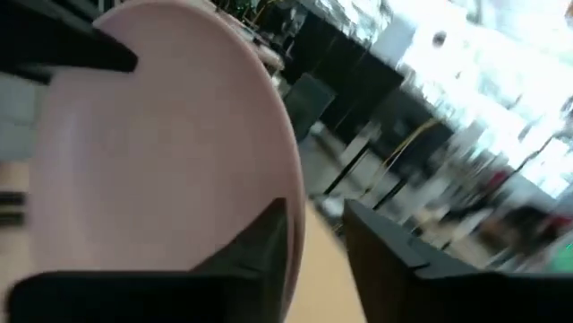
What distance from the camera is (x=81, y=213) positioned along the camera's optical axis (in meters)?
0.177

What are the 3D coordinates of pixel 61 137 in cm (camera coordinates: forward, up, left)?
(17.4, 1.6, 13.9)

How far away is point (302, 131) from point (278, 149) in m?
3.389

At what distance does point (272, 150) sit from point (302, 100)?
344.9cm

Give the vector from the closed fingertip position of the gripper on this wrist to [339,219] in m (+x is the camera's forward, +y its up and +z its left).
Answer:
(2.680, -0.515, -0.472)

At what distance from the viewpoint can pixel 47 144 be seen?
0.567ft

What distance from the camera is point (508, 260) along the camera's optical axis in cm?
221.4

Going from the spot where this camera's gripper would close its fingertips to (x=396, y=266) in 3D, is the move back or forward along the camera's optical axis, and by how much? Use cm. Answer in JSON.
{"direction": "back", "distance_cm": 4.5}

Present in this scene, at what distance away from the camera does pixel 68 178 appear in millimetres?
178

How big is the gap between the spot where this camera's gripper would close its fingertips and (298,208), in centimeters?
0.7

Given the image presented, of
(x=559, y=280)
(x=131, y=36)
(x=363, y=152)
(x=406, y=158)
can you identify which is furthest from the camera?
(x=363, y=152)

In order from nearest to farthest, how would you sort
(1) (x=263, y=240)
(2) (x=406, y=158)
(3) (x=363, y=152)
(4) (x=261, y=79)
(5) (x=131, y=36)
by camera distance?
(1) (x=263, y=240), (4) (x=261, y=79), (5) (x=131, y=36), (2) (x=406, y=158), (3) (x=363, y=152)

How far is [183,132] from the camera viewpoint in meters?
0.152

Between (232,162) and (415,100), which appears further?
(415,100)

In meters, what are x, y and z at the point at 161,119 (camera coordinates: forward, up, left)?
(0.158, 0.024, 0.070)

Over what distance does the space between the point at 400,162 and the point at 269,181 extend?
2.701m

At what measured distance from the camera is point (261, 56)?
2.736m

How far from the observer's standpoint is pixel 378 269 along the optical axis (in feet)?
0.242

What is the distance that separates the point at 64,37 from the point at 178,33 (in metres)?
0.064

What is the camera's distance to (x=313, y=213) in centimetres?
138.6

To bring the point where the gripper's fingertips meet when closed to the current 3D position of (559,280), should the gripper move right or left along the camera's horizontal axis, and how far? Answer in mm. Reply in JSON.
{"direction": "right", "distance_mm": 23}

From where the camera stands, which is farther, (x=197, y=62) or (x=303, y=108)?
(x=303, y=108)

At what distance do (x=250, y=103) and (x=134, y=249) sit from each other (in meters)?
0.112

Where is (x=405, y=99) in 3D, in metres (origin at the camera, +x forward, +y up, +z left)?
(2.844, 0.636, -1.138)

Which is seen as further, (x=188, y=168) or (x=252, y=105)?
(x=188, y=168)

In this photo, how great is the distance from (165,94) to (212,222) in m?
0.073

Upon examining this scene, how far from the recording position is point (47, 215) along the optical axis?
17.2 centimetres
